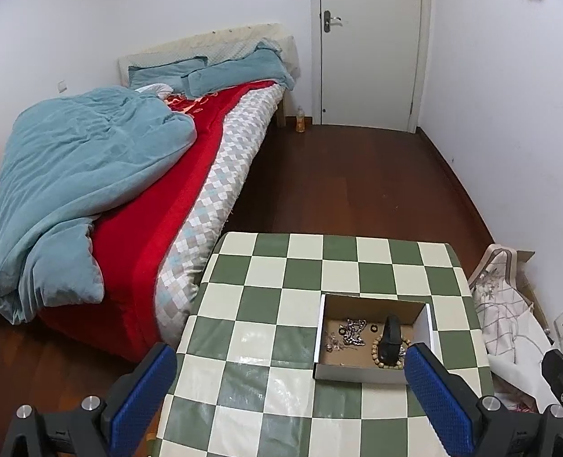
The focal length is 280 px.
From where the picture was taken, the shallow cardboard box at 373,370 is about 33.7 cm away.
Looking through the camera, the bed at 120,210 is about 67.1 cm away.
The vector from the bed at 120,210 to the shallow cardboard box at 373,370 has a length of 71.1 cm.
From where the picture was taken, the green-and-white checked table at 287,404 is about 36.2 cm away.
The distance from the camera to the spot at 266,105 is 143.5 cm.
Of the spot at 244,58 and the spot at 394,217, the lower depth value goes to the spot at 394,217.
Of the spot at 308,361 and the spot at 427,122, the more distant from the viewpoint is the spot at 427,122.
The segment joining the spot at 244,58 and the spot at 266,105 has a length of 78.0 cm.
